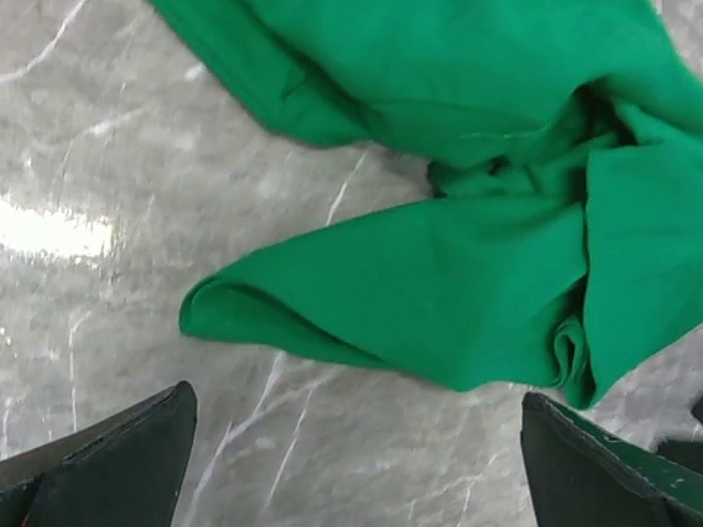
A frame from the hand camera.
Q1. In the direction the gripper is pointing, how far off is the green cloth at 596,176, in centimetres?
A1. 13.3 cm.

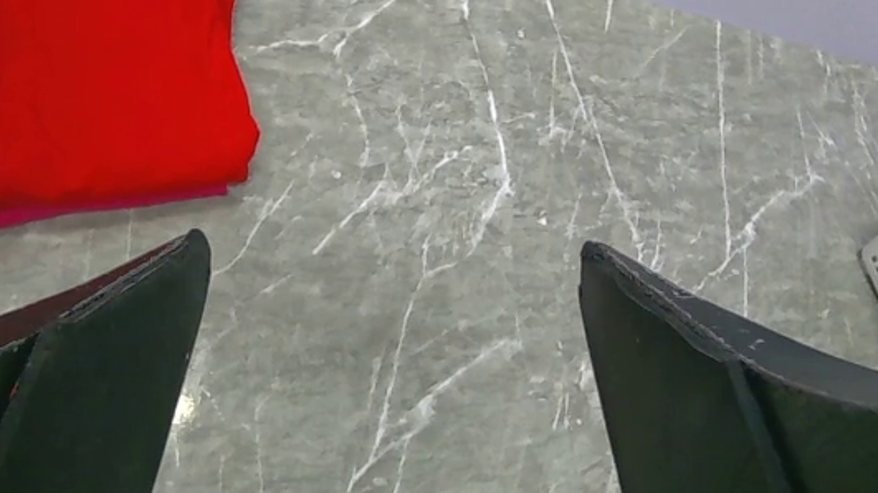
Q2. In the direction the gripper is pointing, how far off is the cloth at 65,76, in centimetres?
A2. 21.1 cm.

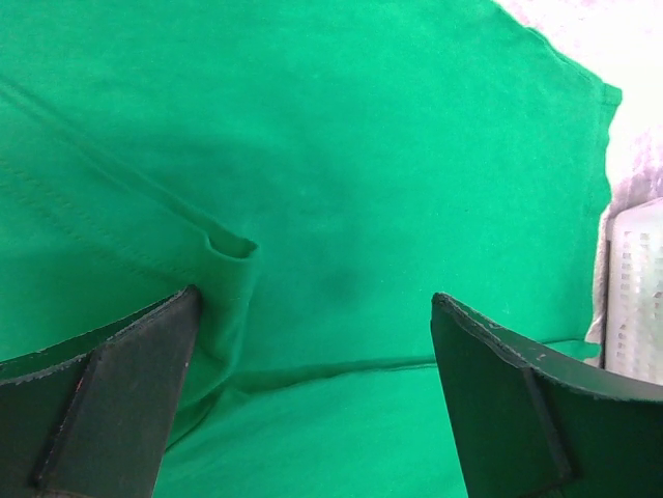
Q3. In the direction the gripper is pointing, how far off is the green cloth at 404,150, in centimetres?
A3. 9.8 cm.

